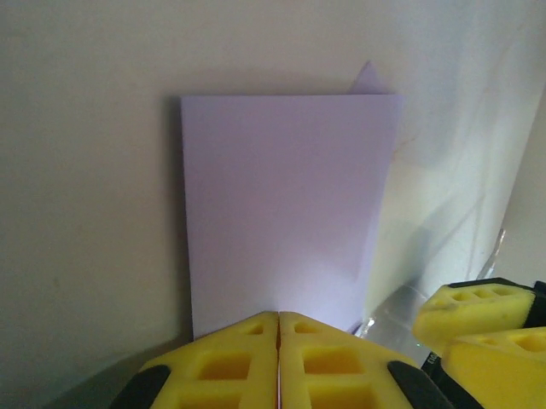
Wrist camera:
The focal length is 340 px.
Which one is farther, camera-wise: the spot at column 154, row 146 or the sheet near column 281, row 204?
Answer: The sheet near column 281, row 204
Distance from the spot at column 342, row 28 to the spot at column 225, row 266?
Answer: About 2.8 in
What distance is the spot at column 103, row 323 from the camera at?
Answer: About 2.5 in
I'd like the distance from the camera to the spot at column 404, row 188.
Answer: About 6.3 in
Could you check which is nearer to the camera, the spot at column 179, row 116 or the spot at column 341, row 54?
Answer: The spot at column 179, row 116
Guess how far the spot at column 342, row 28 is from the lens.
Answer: About 3.5 in
